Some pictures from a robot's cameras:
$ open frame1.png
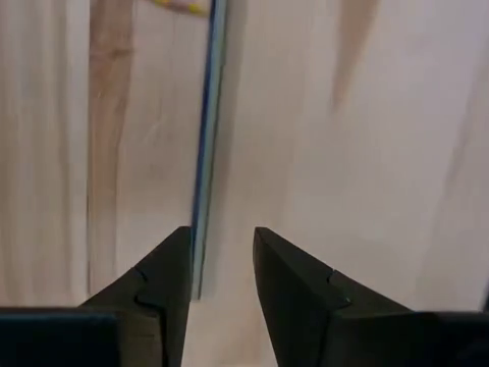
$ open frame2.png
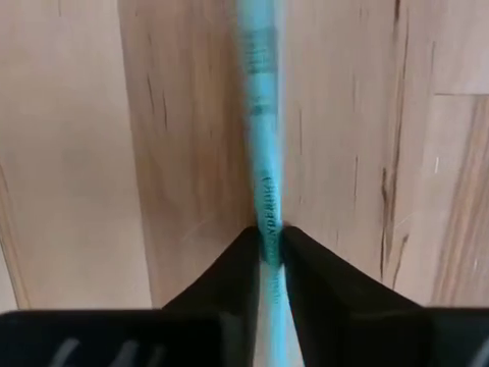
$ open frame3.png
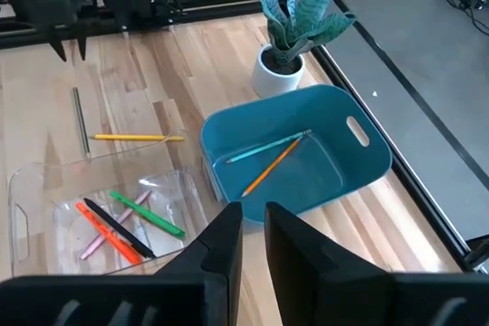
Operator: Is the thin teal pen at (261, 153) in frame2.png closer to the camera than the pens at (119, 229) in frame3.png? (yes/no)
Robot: yes
